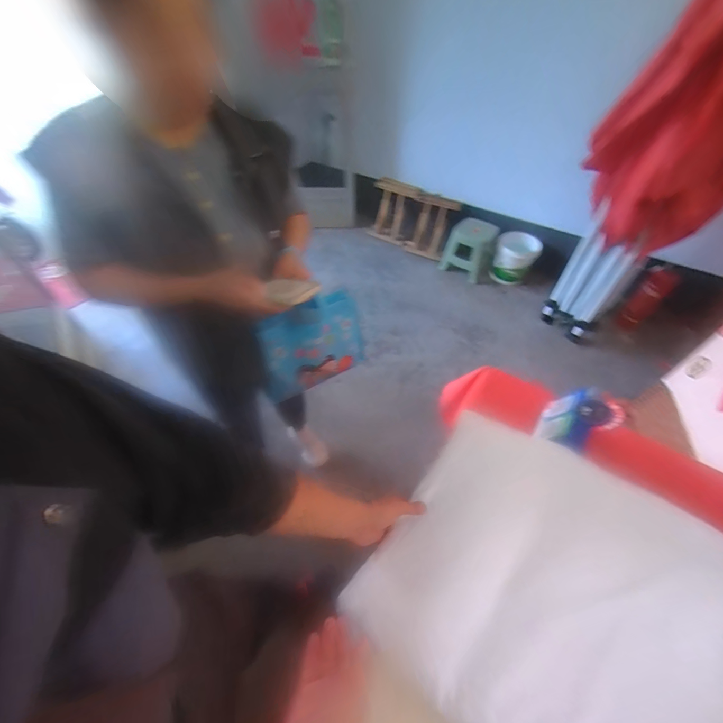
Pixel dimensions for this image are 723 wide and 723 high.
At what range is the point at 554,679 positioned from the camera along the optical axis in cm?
47.3

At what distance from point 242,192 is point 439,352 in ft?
5.18

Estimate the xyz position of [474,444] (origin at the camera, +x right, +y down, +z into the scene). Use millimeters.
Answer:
(239, 175, 724)

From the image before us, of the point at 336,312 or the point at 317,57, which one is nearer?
the point at 336,312

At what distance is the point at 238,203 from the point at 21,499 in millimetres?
712

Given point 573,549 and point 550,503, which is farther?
point 550,503

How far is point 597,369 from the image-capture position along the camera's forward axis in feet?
6.83

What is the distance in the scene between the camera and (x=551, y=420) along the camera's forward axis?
2.798 feet

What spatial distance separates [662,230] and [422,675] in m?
1.94

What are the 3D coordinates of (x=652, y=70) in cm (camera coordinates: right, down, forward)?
(107.1, -107.0, 126.3)

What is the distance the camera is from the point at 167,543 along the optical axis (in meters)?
0.29

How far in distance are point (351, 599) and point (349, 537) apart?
0.376 ft

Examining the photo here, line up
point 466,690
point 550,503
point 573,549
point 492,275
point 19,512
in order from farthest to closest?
point 492,275
point 550,503
point 573,549
point 466,690
point 19,512

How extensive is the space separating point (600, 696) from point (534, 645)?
88 mm

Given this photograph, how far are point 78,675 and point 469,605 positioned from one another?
0.54m

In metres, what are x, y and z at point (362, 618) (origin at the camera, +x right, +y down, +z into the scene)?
(0.001, 0.418, 0.556)

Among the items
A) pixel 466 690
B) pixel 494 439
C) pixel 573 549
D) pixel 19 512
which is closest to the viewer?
pixel 19 512

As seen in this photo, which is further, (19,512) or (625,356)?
(625,356)

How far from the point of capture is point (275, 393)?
0.94m

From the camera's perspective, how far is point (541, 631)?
508mm

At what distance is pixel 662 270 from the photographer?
194.0 centimetres

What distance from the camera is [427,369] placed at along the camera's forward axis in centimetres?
200.6

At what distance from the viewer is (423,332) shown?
2.22 meters
